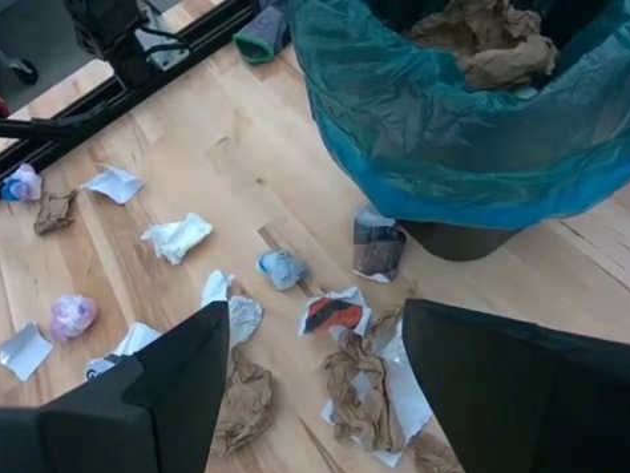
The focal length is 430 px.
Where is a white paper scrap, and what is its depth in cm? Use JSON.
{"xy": [24, 351], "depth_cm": 49.4}
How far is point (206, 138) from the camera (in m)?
0.587
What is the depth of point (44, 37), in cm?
243.6
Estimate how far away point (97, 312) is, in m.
0.498
